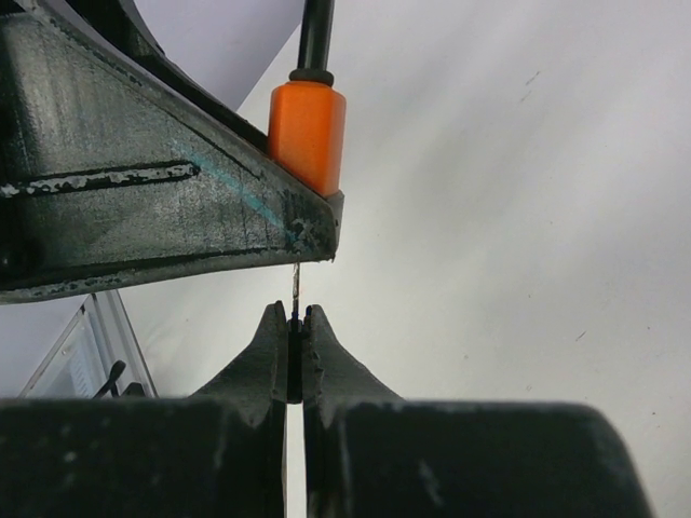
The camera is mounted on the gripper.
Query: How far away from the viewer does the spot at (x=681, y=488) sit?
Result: I'd estimate 246 millimetres.
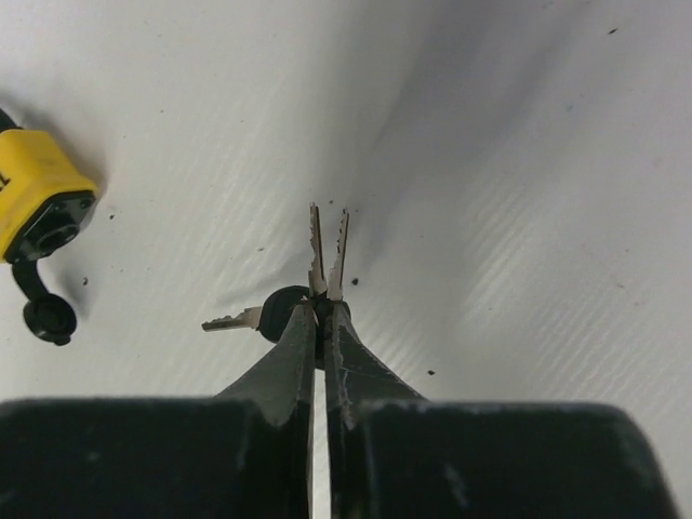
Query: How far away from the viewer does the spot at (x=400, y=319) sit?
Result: I'd estimate 191 millimetres.
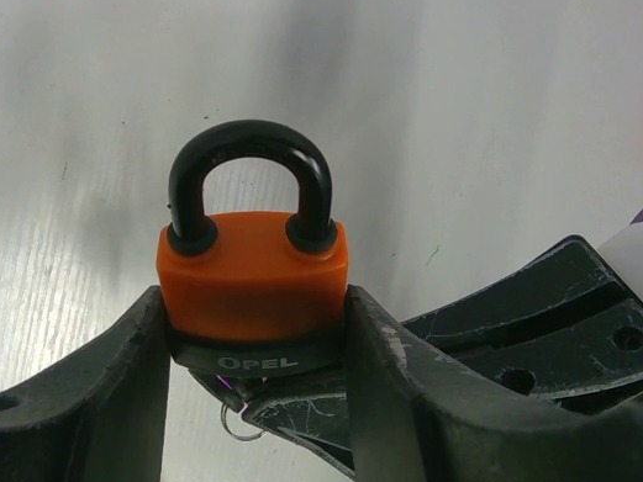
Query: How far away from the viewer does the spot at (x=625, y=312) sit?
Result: I'd estimate 168 millimetres.
